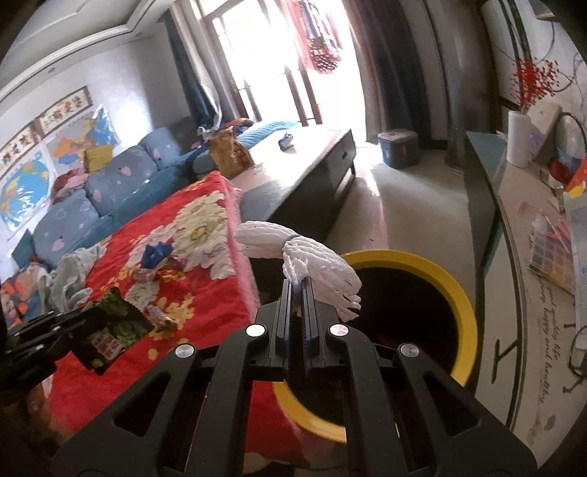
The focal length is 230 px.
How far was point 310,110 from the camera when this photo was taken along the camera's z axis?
2.258 m

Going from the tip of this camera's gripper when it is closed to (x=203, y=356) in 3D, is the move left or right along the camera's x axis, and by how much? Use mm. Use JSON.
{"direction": "left", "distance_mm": 34}

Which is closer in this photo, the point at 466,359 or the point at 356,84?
the point at 466,359

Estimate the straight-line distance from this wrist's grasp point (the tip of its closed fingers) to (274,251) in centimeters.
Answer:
6.4

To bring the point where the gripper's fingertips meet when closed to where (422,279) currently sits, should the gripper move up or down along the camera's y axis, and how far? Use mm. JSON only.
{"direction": "down", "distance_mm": 30}

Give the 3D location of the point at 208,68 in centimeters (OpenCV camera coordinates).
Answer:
(-105.9, -206.9, 212.4)

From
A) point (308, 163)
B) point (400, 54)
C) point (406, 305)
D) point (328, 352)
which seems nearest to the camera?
point (328, 352)

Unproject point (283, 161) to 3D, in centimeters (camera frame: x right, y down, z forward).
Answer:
(-5.0, -35.3, 108.2)

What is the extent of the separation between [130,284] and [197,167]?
192.4 centimetres

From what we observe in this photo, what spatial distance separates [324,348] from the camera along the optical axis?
0.072 meters

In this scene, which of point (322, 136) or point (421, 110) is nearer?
point (322, 136)

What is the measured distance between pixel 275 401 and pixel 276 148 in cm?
135.0

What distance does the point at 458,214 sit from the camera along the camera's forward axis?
100.2cm

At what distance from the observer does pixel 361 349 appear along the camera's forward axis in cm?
6.7

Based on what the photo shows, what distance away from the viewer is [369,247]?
105.0 centimetres

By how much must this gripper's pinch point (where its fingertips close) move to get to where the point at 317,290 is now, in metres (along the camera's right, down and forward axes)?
(0.014, -0.001, 0.007)

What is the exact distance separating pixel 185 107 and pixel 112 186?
5.575 feet

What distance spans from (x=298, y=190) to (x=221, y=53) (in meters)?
2.580

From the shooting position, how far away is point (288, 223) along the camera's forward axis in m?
0.808

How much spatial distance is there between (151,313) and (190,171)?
217.1 centimetres

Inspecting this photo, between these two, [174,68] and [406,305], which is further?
[174,68]

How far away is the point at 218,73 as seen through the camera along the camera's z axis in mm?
2180

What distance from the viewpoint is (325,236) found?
1.180 meters

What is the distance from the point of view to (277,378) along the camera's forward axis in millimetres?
65

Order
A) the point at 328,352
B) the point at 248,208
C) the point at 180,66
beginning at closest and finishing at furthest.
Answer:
the point at 328,352 → the point at 248,208 → the point at 180,66

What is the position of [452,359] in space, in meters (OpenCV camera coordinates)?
(0.190, 0.151, 0.188)

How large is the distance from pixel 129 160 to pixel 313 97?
230.1 cm
